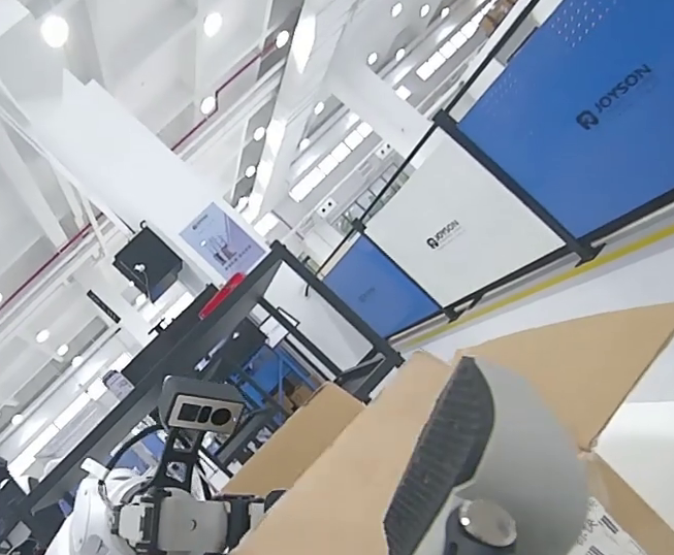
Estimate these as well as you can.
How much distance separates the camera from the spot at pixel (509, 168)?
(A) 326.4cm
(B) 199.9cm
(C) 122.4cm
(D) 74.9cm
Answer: (A) 326.4cm
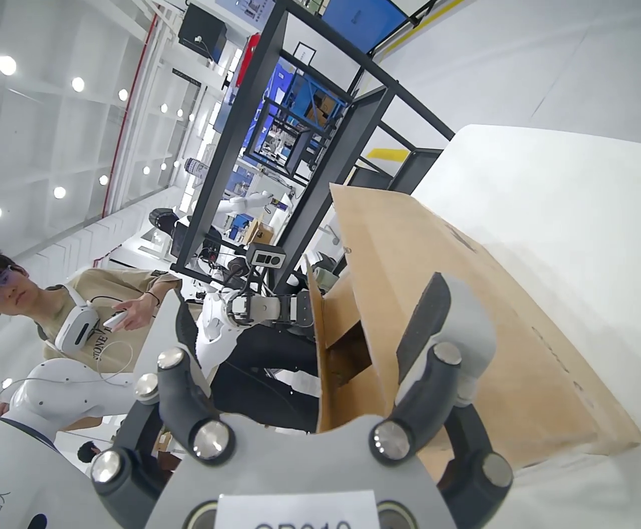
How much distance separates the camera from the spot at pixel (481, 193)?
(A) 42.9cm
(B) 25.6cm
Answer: (A) 42.9cm
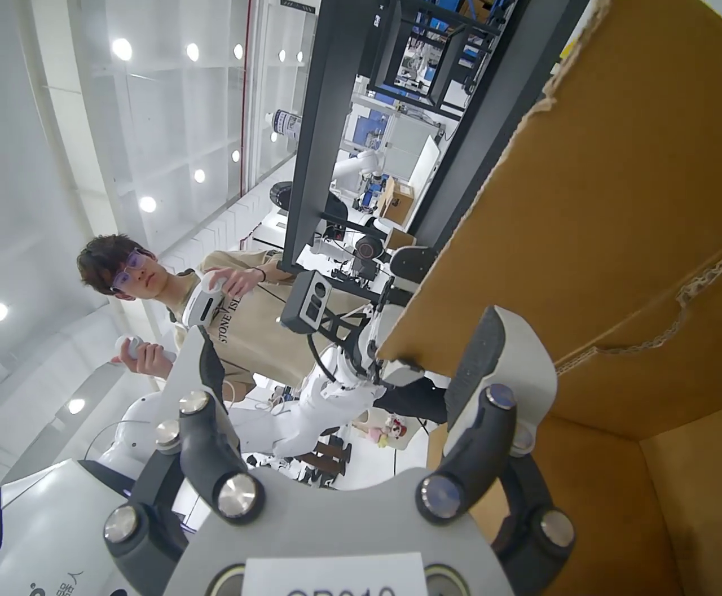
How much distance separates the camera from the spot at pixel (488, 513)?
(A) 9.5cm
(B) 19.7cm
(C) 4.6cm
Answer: (B) 19.7cm
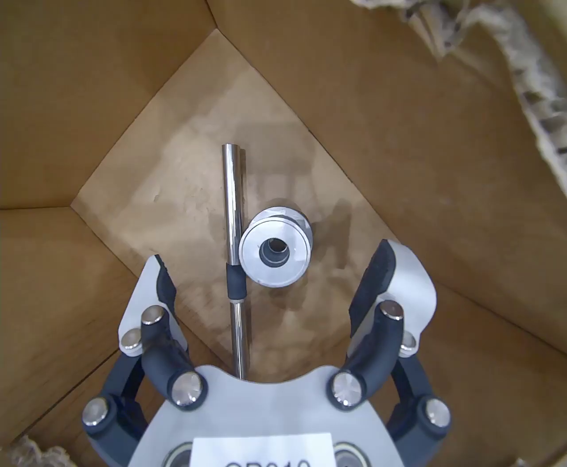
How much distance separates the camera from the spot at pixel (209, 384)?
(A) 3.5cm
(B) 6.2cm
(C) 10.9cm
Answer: (B) 6.2cm
